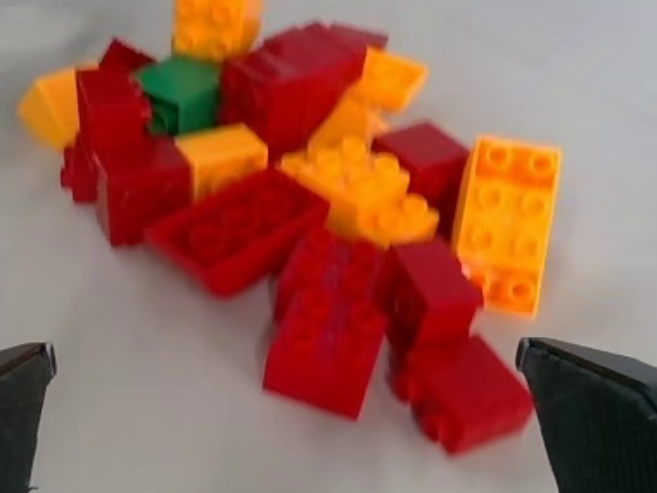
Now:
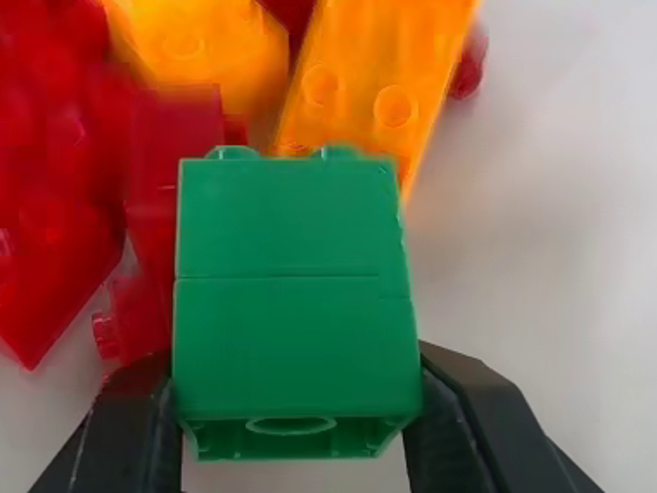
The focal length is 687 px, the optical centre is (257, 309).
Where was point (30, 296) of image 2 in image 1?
[368, 363]
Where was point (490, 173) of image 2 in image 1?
[567, 287]
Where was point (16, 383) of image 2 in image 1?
[348, 428]
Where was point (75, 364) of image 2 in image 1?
[381, 413]
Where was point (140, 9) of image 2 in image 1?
[362, 203]
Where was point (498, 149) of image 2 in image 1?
[565, 274]
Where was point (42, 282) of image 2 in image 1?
[372, 355]
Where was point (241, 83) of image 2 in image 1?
[422, 243]
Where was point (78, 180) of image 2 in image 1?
[367, 298]
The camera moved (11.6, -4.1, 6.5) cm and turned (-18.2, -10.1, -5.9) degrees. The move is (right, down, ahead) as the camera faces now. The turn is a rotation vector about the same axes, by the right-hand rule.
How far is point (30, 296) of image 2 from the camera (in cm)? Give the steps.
In image 1: (368, 363)
Lens distortion: small
Corrected for the turn = (368, 363) rotated by (18.2, 10.1, 5.9) degrees = (507, 157)
Shift in x = 507 - 30 = 477 px
Pixels from centre = 507 - 257 = 250 px
Depth = (focal length · move right - pixels from centre · move ahead) / shift = (687 · 11.6 - 250 · 6.5) / 477 = (7969.2 - 1625) / 477 = 6344.2 / 477 = 13.3 cm
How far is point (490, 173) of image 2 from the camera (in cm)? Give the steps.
In image 1: (567, 287)
Lens distortion: small
Corrected for the turn = (567, 287) rotated by (18.2, 10.1, 5.9) degrees = (766, 89)
Shift in x = 766 - 490 = 276 px
Pixels from centre = 766 - 257 = 509 px
Depth = (focal length · move right - pixels from centre · move ahead) / shift = (687 · 11.6 - 509 · 6.5) / 276 = (7969.2 - 3308.5) / 276 = 4660.7 / 276 = 16.9 cm
